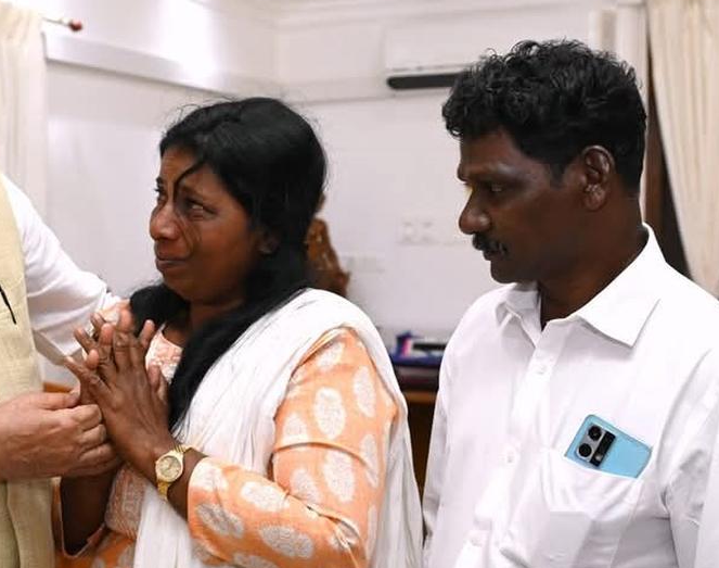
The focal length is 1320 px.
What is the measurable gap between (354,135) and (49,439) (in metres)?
5.94

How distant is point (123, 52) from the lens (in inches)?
236

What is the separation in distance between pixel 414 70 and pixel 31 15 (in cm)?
252

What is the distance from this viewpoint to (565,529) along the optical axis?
1.46 meters

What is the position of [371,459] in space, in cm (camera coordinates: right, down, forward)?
(2, 22, 167)

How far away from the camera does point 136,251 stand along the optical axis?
6252 mm

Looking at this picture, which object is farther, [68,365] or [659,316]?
[68,365]

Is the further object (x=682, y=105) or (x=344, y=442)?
(x=682, y=105)

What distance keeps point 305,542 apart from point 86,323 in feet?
2.20

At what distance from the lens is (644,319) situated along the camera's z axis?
150cm

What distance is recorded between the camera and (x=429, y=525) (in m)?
1.81

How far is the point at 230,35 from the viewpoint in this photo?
23.3ft

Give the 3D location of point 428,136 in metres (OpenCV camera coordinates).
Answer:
(0.37, -0.80, 7.22)

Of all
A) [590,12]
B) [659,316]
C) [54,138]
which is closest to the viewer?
[659,316]

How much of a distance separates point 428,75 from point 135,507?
18.3ft

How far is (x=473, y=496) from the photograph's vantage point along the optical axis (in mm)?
1601

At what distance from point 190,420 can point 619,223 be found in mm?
609

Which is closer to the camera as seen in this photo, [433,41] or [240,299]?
[240,299]

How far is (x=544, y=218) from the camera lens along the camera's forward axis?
5.00ft

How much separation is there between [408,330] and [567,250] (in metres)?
5.67

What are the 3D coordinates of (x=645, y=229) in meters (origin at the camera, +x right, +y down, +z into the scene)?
(0.34, -0.06, 1.60)

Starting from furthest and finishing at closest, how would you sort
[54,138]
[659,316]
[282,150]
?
[54,138] > [282,150] > [659,316]

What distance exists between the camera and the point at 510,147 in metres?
1.53
